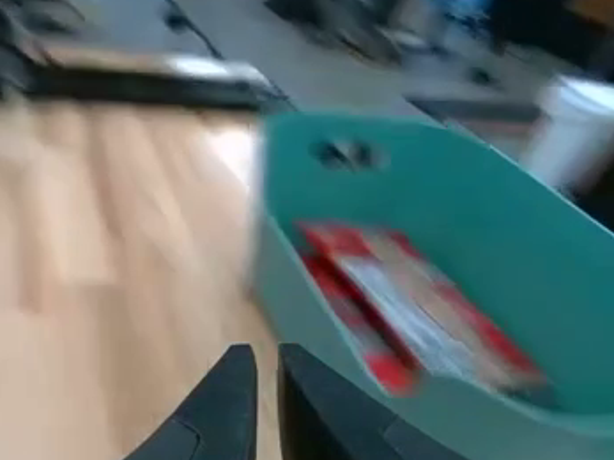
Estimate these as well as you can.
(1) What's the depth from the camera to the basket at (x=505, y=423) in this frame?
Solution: Looks like 8.7 inches.
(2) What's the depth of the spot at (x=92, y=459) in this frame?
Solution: Looks like 10.5 inches.
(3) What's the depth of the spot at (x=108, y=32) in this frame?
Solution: Looks like 117.4 inches.
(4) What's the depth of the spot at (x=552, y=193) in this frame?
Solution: Looks like 15.7 inches.
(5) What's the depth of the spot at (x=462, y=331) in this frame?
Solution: Looks like 15.6 inches.
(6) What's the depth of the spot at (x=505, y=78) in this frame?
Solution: Looks like 181.5 inches.
